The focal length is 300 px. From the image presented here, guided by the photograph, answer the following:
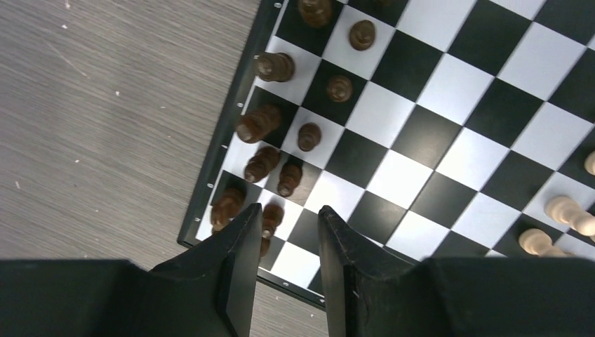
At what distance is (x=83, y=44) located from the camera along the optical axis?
21.7 centimetres

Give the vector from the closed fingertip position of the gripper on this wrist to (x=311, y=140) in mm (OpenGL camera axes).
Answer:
(13, 36, -24)

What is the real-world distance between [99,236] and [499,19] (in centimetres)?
33.7

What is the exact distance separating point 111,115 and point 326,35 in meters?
0.172

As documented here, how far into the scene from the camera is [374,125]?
0.190 m

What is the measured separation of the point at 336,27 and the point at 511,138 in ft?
0.409

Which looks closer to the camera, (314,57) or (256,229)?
(256,229)

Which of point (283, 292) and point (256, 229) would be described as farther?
point (283, 292)

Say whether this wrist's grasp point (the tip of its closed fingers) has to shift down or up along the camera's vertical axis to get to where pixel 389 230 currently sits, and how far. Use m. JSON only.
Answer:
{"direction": "down", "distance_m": 0.023}

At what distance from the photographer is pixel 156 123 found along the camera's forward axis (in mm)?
228

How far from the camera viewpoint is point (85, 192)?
0.258 meters

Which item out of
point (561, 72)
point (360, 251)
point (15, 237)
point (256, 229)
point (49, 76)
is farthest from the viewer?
point (15, 237)

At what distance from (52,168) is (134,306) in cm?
28.6

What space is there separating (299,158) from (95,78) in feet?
0.539

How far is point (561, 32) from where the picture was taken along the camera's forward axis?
0.161m

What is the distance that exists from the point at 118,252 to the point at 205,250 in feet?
0.782

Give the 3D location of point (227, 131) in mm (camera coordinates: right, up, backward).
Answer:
(-45, 27, -205)

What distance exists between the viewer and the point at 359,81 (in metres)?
0.183

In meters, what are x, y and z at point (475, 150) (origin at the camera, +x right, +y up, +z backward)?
(0.112, 0.013, -0.187)

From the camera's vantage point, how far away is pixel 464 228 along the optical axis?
204mm

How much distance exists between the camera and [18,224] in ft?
0.919

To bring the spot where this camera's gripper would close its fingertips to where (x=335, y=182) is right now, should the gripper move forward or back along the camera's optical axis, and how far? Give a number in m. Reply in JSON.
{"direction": "forward", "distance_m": 0.057}

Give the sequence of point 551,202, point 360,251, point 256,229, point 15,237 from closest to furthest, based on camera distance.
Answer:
1. point 360,251
2. point 256,229
3. point 551,202
4. point 15,237

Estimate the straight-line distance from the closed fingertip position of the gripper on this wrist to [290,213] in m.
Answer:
0.070

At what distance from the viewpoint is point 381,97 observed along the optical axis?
0.184 m

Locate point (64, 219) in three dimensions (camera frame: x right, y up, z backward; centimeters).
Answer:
(-20.6, -4.3, -27.1)

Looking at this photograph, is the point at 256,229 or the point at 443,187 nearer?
the point at 256,229
